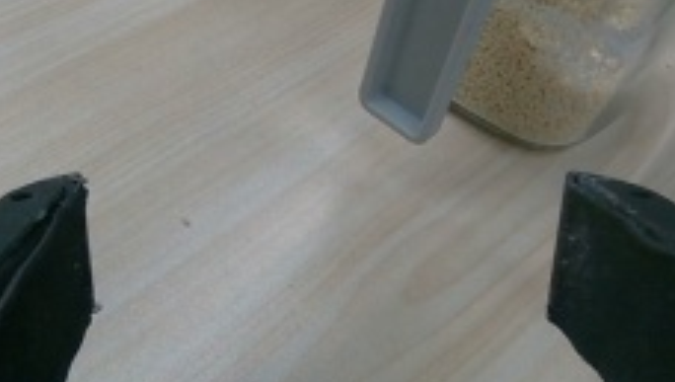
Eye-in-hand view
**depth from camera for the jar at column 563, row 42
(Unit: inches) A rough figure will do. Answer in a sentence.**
The camera sees the jar at column 563, row 42 at a depth of 7 in.

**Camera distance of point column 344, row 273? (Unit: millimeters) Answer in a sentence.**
Measured from the camera, point column 344, row 273 is 162 mm away.

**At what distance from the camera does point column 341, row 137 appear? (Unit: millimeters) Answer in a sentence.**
The distance from the camera to point column 341, row 137 is 189 mm.

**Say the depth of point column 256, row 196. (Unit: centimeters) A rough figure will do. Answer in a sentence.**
The camera is separated from point column 256, row 196 by 17 cm.

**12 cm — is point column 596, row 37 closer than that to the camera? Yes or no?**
no

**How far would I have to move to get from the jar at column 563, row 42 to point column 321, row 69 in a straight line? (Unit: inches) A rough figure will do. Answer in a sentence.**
A string stretched from the jar at column 563, row 42 to point column 321, row 69 would measure 3 in.

